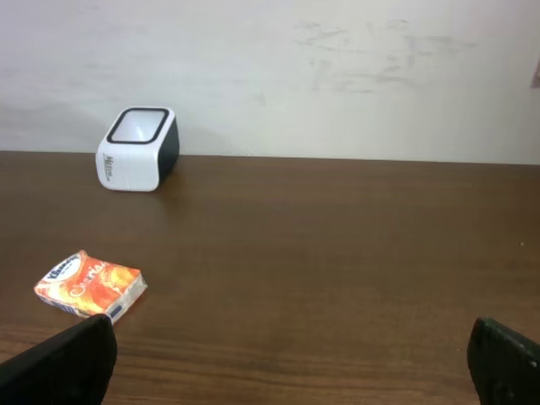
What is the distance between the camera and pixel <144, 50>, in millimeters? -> 572 mm
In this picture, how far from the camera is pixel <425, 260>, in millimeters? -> 383 mm
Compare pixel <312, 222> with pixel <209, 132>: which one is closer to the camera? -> pixel <312, 222>
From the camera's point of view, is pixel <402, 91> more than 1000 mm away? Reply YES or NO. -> NO
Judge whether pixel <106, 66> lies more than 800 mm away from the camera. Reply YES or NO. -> NO
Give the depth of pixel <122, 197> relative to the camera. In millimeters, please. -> 518 mm
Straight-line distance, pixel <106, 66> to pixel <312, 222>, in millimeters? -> 419 mm
